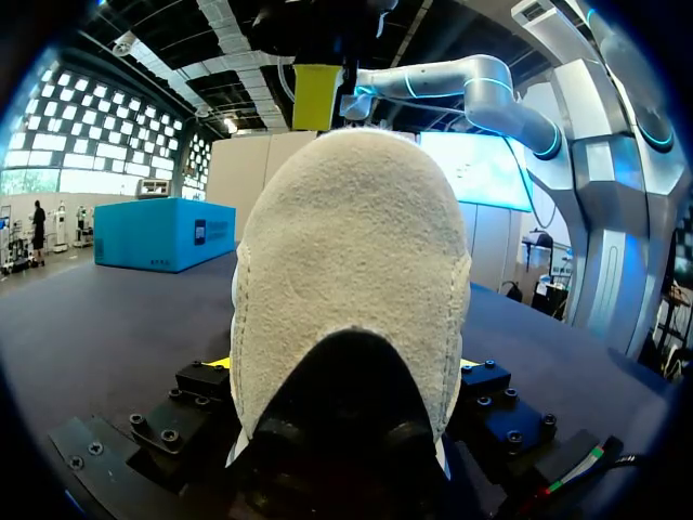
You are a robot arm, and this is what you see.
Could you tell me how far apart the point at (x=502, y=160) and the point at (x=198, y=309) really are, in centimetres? 210.5 cm
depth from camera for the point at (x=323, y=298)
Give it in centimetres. 6.4 cm
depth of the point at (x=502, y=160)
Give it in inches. 55.7 in
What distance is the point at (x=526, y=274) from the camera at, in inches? 87.7 in
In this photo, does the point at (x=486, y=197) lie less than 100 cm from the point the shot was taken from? No
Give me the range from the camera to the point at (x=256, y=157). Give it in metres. 2.261 m
